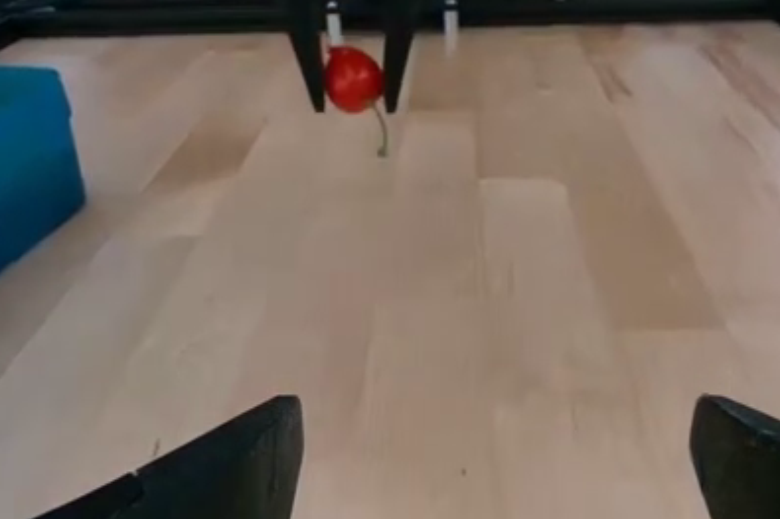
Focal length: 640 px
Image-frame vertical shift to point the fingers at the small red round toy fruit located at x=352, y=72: up
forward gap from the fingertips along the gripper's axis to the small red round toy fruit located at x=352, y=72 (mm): 173
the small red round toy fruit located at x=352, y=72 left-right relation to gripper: left
